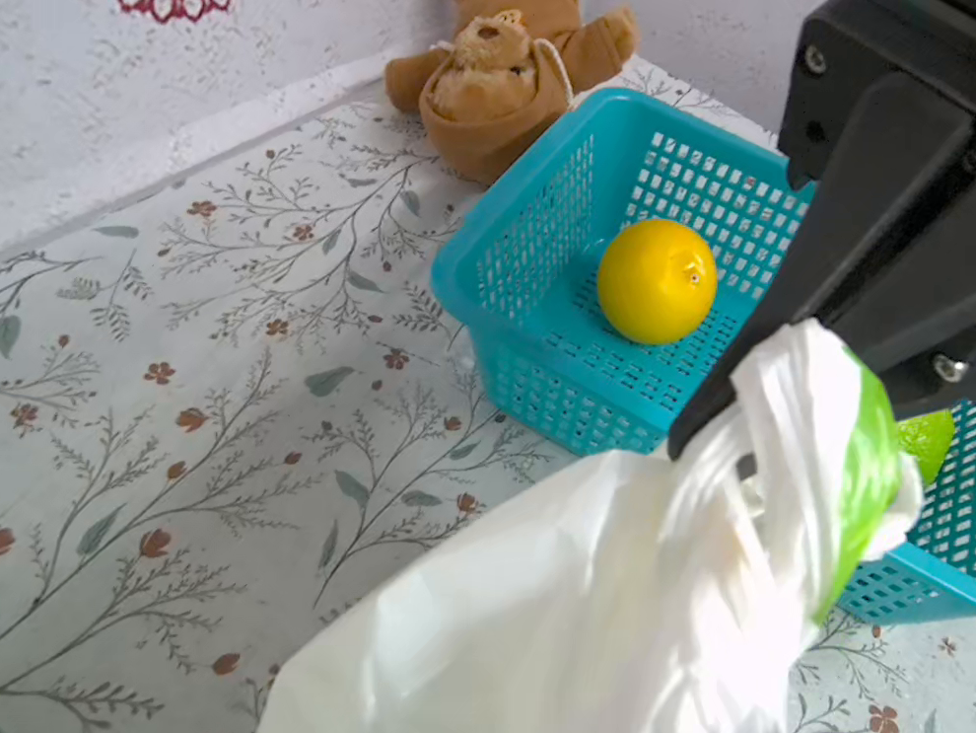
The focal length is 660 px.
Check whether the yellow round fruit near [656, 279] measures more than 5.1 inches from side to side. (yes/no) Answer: No.
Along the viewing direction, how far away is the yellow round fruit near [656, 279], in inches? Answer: 17.3
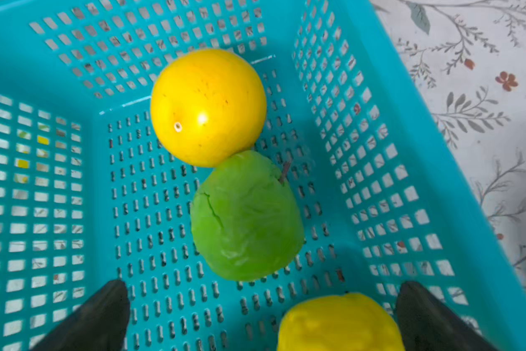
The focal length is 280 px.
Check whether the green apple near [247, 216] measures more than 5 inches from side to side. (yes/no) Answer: No.
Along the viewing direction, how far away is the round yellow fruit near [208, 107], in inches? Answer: 7.8
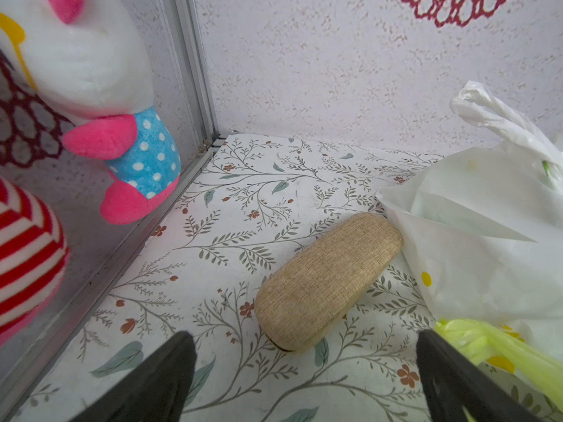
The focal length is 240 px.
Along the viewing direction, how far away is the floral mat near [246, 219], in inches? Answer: 10.7
